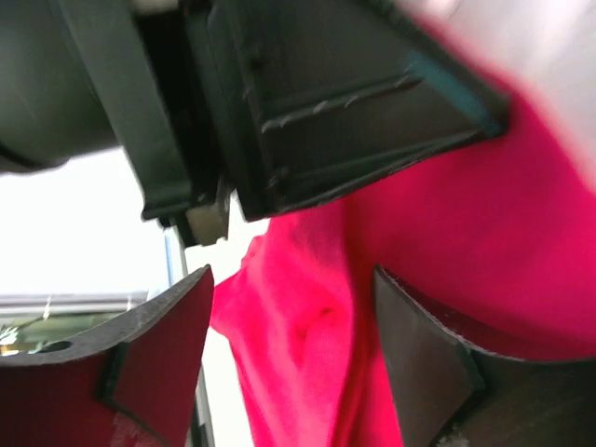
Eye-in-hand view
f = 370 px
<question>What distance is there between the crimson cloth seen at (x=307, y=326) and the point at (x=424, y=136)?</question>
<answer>about 11.3 cm</answer>
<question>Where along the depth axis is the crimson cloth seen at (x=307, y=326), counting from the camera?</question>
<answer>about 18.3 cm</answer>
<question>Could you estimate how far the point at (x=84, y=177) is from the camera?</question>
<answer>about 53.7 cm</answer>
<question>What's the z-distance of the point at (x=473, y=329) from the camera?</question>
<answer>about 8.3 cm</answer>
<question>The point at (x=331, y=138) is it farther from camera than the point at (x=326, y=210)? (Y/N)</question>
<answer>N</answer>
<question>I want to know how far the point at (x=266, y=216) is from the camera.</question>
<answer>about 9.4 cm</answer>
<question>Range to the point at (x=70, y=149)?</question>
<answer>about 8.5 cm</answer>
